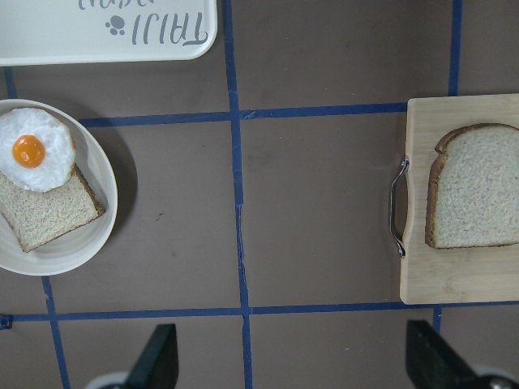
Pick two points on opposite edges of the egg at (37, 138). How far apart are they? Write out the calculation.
True size ≈ 8.9 cm
Edge pixels: (37, 109), (37, 190)
Size in pixels = 190 − 109 = 81 px
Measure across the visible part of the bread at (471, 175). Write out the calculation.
True size ≈ 13.3 cm
Edge pixels: (471, 126), (471, 246)
Size in pixels = 246 − 126 = 120 px
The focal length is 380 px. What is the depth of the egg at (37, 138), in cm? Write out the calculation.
Depth = focal length × true size / size in pixels = 380 × 8.9 / 81 = 41.8 cm
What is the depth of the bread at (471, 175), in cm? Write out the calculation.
Depth = focal length × true size / size in pixels = 380 × 13.3 / 120 = 42.1 cm
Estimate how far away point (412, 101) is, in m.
0.400
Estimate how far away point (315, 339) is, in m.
0.476
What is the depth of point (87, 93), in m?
0.411
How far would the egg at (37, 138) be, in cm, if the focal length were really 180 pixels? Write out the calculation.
Depth = focal length × true size / size in pixels = 180 × 8.9 / 81 = 19.8 cm
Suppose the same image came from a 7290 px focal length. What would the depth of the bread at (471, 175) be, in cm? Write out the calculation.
Depth = focal length × true size / size in pixels = 7290 × 13.3 / 120 = 808.0 cm
